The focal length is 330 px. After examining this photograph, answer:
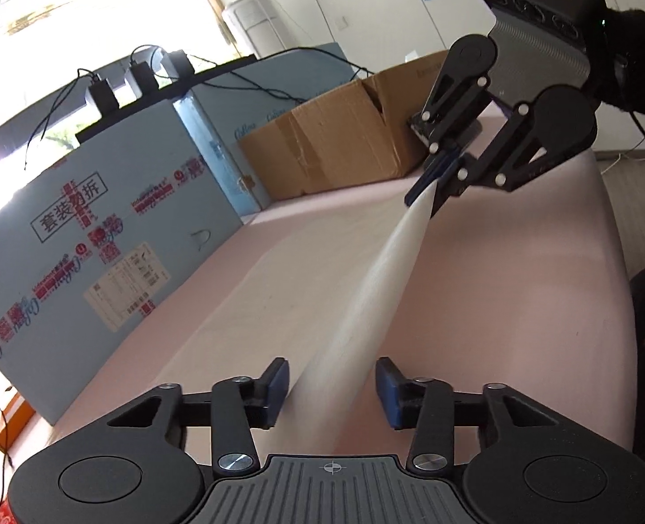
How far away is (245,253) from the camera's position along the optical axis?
1.500 ft

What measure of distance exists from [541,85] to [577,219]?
98 mm

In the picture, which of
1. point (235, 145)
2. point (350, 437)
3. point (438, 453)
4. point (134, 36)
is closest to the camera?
point (438, 453)

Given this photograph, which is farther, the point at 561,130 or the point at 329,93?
the point at 329,93

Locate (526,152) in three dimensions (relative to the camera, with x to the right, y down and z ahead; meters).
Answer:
(0.124, -0.070, 0.168)

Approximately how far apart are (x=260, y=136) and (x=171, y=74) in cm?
23.4

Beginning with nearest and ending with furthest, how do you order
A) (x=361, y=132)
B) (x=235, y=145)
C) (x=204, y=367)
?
1. (x=204, y=367)
2. (x=361, y=132)
3. (x=235, y=145)

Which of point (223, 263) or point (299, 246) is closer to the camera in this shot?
point (299, 246)

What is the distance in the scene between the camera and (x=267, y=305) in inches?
11.37

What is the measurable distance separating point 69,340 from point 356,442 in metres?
0.433

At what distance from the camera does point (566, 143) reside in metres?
0.146

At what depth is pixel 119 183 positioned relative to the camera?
42.9 cm

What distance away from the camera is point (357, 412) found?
0.146 meters

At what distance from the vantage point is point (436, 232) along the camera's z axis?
0.865ft

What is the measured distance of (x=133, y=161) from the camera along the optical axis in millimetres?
444

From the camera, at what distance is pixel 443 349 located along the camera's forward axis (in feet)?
0.519

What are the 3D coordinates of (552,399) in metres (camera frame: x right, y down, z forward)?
(0.094, 0.055, 0.103)

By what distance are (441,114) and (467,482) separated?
235 mm

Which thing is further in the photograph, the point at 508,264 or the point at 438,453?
the point at 508,264

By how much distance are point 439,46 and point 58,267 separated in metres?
2.217

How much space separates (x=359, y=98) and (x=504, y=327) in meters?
0.319

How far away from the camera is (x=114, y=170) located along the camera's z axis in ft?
1.388

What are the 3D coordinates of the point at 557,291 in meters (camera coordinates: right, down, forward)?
(0.127, 0.014, 0.147)
